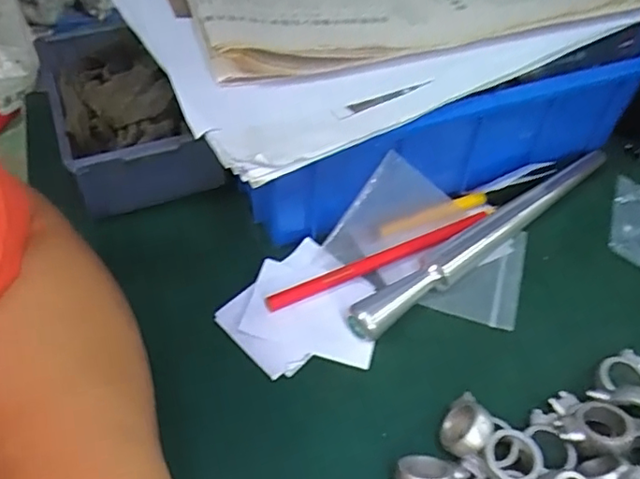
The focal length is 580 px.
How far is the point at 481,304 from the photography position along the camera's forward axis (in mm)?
340

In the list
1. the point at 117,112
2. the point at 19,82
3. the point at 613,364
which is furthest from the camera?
the point at 19,82

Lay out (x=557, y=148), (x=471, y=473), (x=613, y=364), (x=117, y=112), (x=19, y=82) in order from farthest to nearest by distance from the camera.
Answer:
1. (x=19, y=82)
2. (x=557, y=148)
3. (x=117, y=112)
4. (x=613, y=364)
5. (x=471, y=473)

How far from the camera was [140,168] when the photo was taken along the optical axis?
13.83 inches

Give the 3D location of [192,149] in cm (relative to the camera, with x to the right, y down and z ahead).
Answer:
(-7.7, -5.5, 34.9)

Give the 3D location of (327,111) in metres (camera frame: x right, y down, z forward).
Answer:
(0.004, -0.067, 0.305)

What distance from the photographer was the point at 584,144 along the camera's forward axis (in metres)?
0.415

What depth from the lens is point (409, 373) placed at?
31.1 cm

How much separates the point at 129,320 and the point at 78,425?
7.0 cm

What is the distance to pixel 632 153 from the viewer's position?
42.5 cm

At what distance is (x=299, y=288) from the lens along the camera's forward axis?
13.11 inches

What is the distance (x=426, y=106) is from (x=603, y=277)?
0.160m

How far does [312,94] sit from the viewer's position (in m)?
0.317

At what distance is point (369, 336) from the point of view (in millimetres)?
312

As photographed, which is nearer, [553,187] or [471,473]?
[471,473]

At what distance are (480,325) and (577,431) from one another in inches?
3.08

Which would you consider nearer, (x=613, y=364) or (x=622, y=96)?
(x=613, y=364)

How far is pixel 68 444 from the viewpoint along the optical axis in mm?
205

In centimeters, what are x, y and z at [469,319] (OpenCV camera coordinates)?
(8.6, 4.6, 33.4)

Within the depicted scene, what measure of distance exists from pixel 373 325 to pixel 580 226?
6.65 inches

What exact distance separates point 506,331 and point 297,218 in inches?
5.54

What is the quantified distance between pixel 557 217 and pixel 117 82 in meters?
0.299

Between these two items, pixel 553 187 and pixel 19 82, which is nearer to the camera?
pixel 553 187
